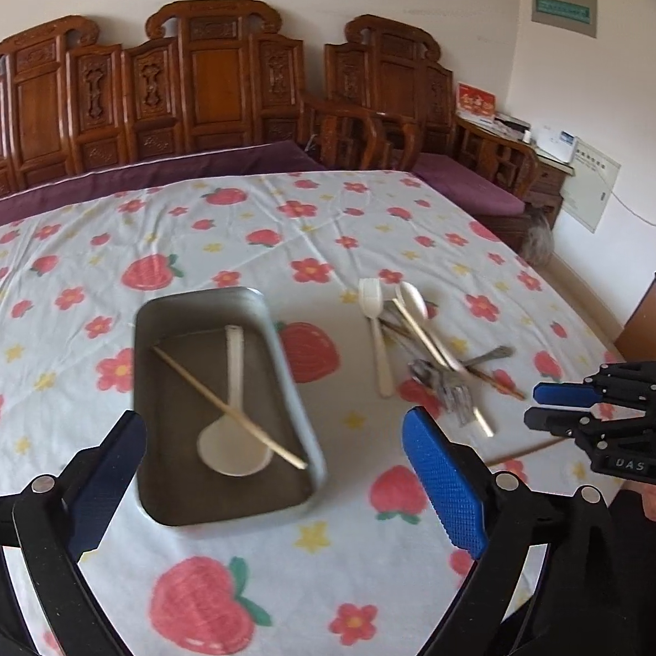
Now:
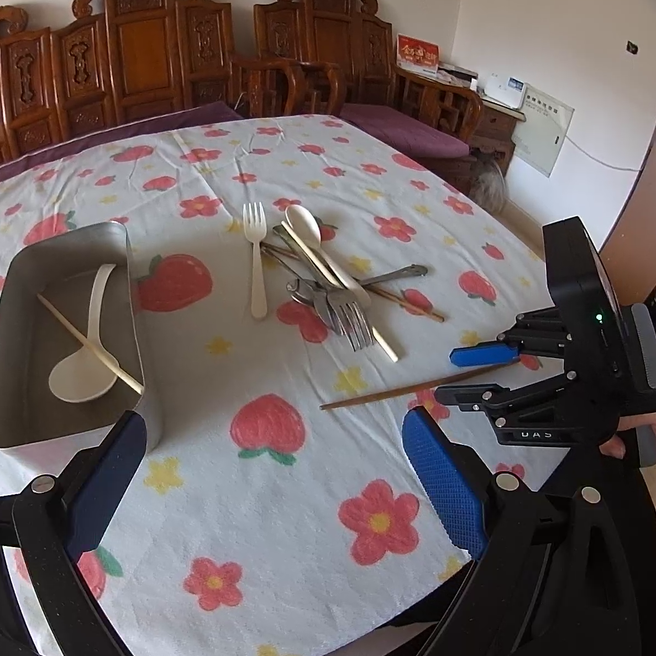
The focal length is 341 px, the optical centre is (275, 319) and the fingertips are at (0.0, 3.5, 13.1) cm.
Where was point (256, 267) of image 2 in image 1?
[379, 345]
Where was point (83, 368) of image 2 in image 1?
[229, 438]
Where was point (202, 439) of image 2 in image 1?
[345, 505]
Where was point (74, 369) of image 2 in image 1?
[220, 438]
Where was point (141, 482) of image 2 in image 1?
[293, 544]
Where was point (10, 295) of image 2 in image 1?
[139, 351]
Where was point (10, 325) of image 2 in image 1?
[142, 384]
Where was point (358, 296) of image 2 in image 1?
[464, 378]
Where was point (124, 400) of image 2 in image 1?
[276, 472]
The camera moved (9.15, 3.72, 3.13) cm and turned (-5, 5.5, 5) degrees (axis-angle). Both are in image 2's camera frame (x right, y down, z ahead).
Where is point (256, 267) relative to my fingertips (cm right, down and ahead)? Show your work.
Same point in image 1: (379, 345)
Lens distortion: small
Without the rotation = (379, 345) rotated by (5, -5.5, -5) degrees = (345, 307)
Shift in x = 345 − 256 = 89 px
Pixels from centre = 345 − 275 = 70 px
Depth = (focal length × move right − pixels from centre × move ahead) ÷ shift = (341 × 9.15 − 70 × 3.13) ÷ 89 = (3120.15 − 219.1) ÷ 89 = 2901.05 ÷ 89 = 32.6 cm
Right of the camera = (x − centre x) × depth ÷ focal length = (256 − 275) × 32.6 ÷ 341 = -1.8 cm
Down from the camera = (y − centre y) × depth ÷ focal length = (267 − 319) × 32.6 ÷ 341 = -5.0 cm
Offset = (right, down, depth) − fingertips = (-1.8, -5.0, 32.6) − (0.0, 3.5, 13.1) = (-1.8, -8.5, 19.5) cm
Between the fingers? no
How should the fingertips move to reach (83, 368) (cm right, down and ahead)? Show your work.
Same point in image 1: (229, 438)
Lens distortion: too large to triangulate
Estimated depth ≈ 21.7 cm
Right of the camera ≈ -13.9 cm
Down from the camera ≈ 3.6 cm
Offset = (right, down, depth) − fingertips = (-13.9, 3.6, 21.7) − (0.0, 3.5, 13.1) = (-13.9, 0.1, 8.6) cm
Between the fingers? no
